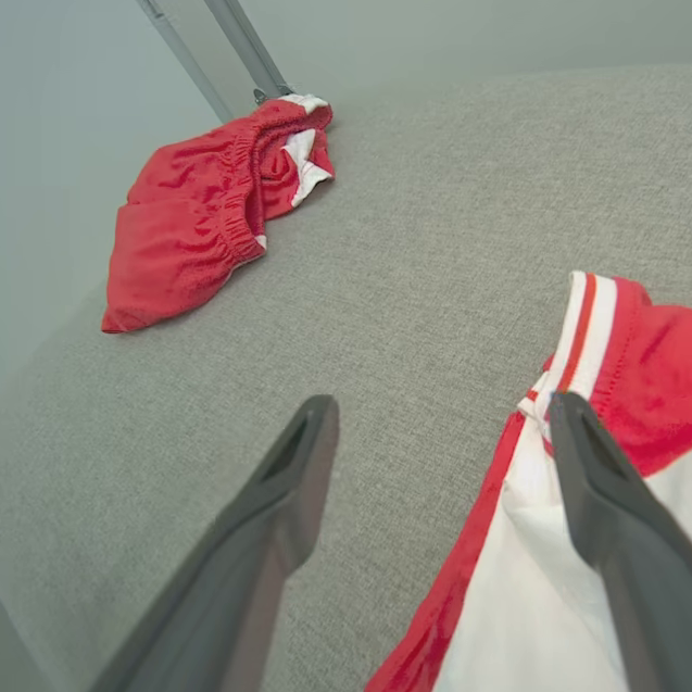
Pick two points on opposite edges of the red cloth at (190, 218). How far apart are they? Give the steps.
Physical span ≈ 21.6 cm
Edge pixels: (106, 289), (326, 104)
Span in the image = √((326 - 106)² + (289 - 104)²) = 287 px
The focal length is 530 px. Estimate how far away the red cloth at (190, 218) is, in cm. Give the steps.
Distance from the camera = focal length × physical span / span in the image = 530 × 21.6 / 287 = 39.9 cm
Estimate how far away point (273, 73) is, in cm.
85.7
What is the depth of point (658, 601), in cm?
6.7
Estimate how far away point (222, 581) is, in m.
0.068
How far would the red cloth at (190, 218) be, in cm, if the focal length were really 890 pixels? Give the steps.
Distance from the camera = focal length × physical span / span in the image = 890 × 21.6 / 287 = 67.0 cm
